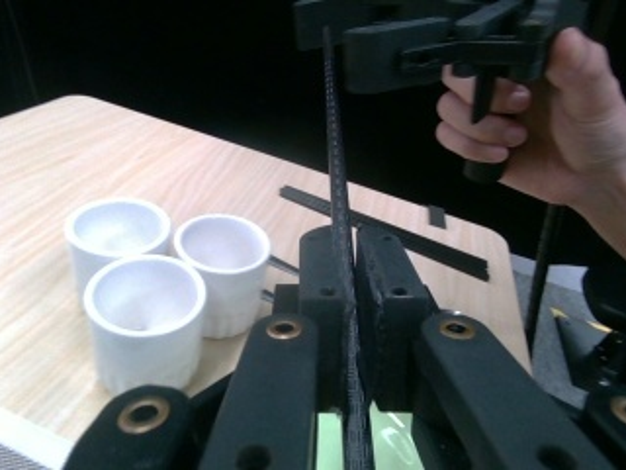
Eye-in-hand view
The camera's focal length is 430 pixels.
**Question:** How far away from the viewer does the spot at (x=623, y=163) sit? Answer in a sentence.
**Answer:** The distance from the camera to the spot at (x=623, y=163) is 24.2 centimetres.

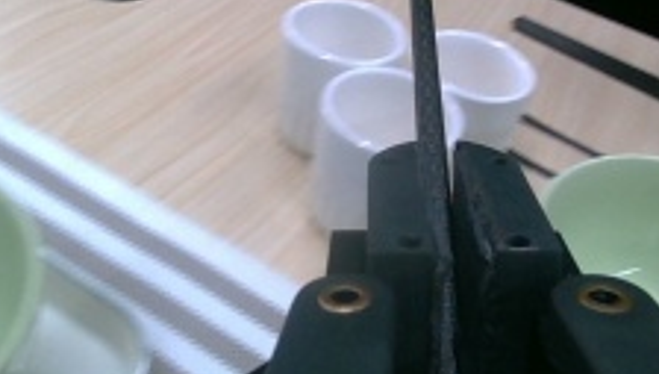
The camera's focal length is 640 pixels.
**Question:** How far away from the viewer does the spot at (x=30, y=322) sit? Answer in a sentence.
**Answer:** The distance from the camera to the spot at (x=30, y=322) is 18.8 centimetres.

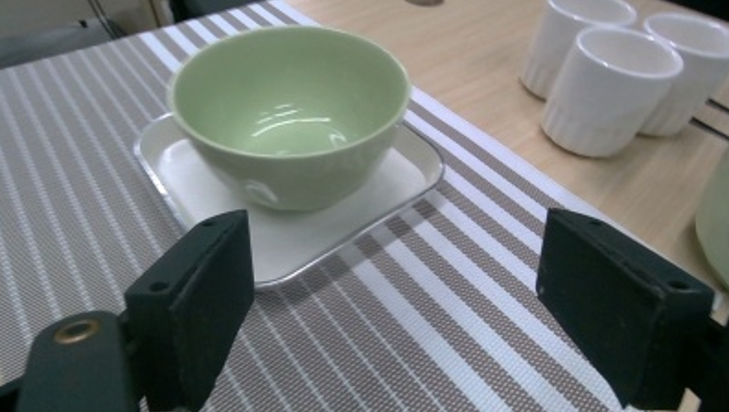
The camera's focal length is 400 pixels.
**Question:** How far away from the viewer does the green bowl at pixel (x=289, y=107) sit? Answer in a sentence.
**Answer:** The distance from the camera to the green bowl at pixel (x=289, y=107) is 26.6 centimetres.

